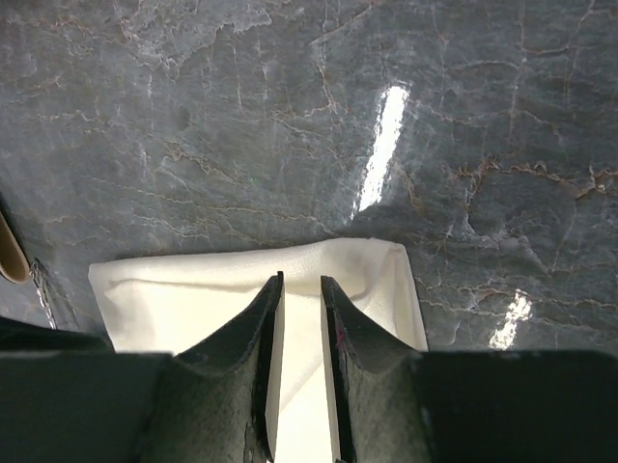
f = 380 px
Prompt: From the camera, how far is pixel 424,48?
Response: Approximately 4.9in.

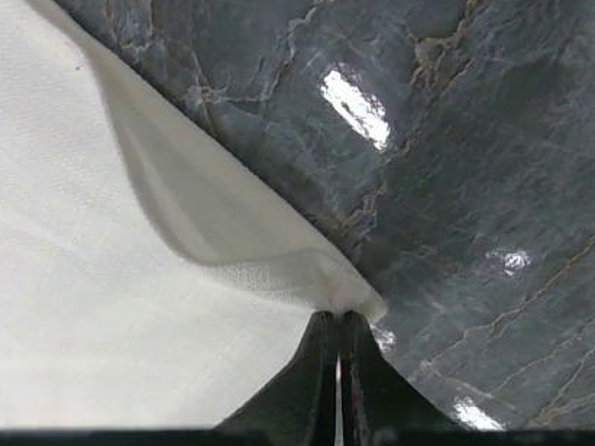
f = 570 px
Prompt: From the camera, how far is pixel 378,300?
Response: Approximately 6.0in.

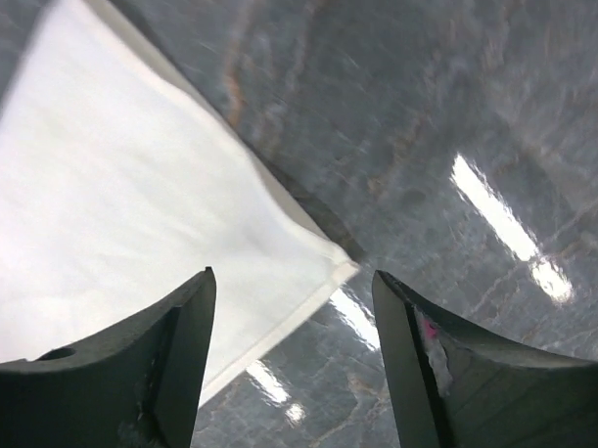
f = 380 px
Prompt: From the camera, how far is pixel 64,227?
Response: Approximately 11.1in.

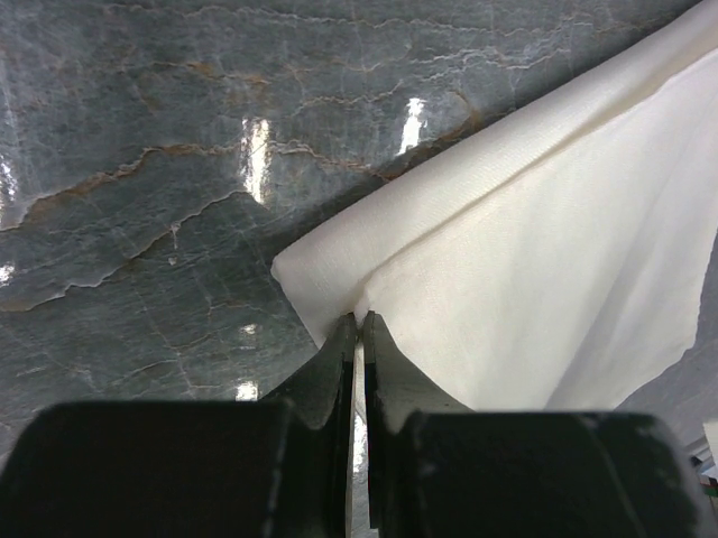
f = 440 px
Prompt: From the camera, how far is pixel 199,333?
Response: Approximately 5.3in.

